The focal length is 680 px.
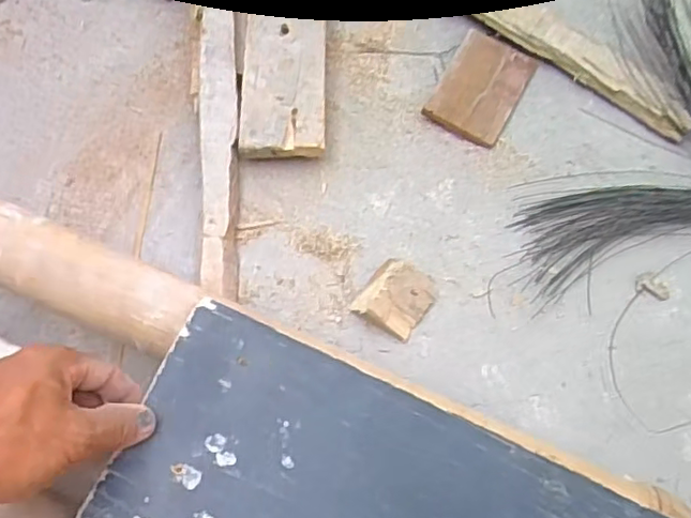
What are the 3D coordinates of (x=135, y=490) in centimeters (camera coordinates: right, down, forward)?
(-13.1, 14.5, 42.5)

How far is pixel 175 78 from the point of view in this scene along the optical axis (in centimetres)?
67.7

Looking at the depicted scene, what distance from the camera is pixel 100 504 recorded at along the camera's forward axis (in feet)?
1.381

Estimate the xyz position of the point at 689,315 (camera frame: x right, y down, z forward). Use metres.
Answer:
(0.306, 0.050, 0.605)

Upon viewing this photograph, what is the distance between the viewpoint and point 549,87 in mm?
692

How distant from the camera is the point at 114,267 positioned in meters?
0.489

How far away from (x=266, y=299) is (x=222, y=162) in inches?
5.09

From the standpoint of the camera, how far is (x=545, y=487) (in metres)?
0.428

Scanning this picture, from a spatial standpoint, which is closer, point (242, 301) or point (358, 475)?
point (358, 475)

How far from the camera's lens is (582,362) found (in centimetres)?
58.4

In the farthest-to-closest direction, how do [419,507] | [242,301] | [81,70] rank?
[81,70] > [242,301] > [419,507]

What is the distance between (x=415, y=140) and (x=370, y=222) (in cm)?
9.9

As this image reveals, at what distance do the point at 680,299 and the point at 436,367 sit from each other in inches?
9.11

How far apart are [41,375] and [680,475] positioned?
49.1 cm

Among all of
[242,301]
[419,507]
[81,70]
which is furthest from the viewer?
[81,70]

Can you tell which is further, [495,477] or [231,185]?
[231,185]

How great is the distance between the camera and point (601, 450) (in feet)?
1.844

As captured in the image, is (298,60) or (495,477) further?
(298,60)

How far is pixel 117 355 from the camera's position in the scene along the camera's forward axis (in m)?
0.574

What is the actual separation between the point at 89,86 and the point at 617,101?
52.4 centimetres

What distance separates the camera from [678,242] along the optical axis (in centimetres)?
61.9

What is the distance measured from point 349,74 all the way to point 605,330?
34.7cm

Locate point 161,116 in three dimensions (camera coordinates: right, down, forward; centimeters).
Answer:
(-17.8, -13.8, 65.9)
